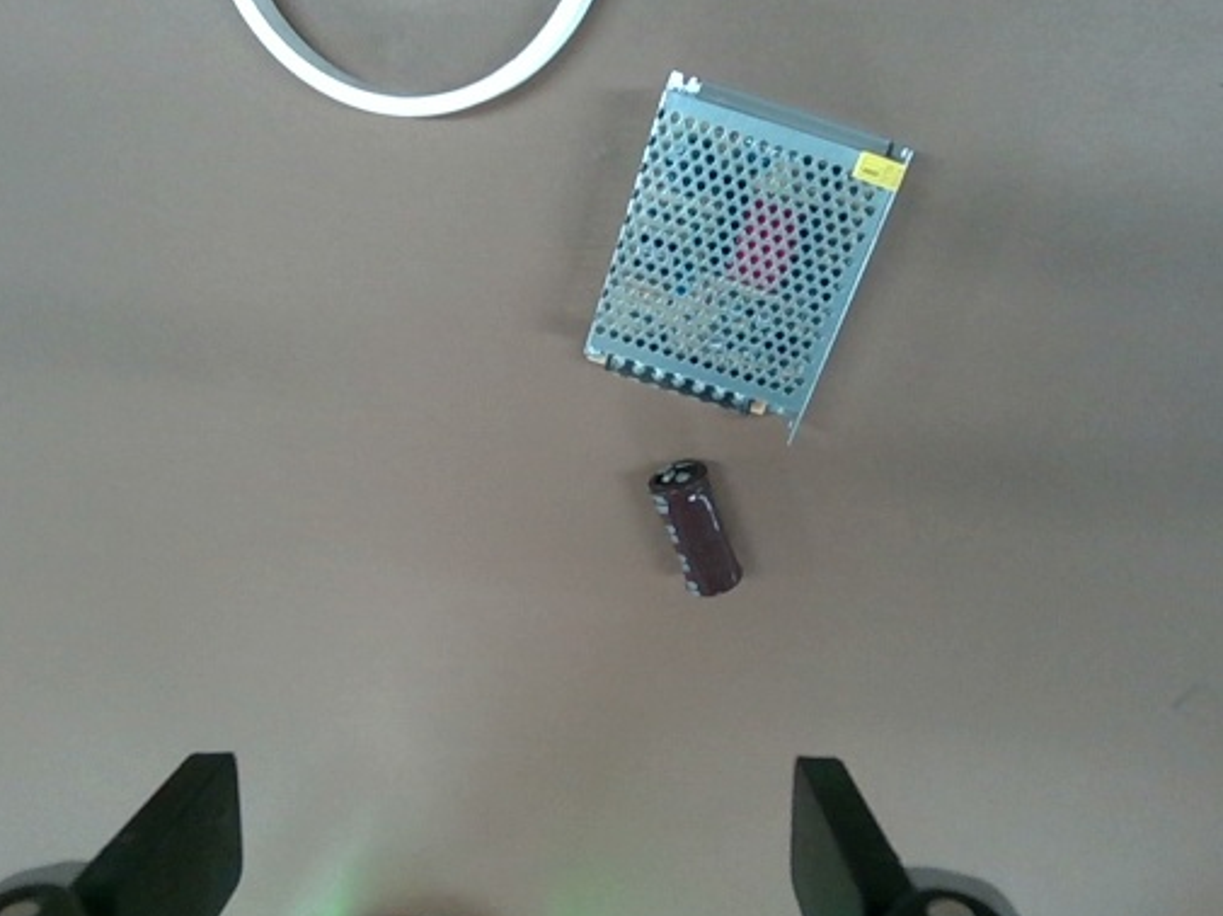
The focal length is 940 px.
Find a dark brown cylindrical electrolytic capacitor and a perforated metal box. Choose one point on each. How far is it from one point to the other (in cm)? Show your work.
Dark brown cylindrical electrolytic capacitor: pixel (681, 490), depth ≈ 44.5 cm
Perforated metal box: pixel (756, 212), depth ≈ 38.3 cm
Offset across the image ≈ 11.9 cm
Depth offset = 44.5 − 38.3 = 6.2 cm
Total distance = √(offset across the image² + depth offset²) = √(11.9² + 6.2²) = 13.4 cm
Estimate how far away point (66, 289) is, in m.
0.46
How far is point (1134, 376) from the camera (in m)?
0.42
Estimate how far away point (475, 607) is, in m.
0.51
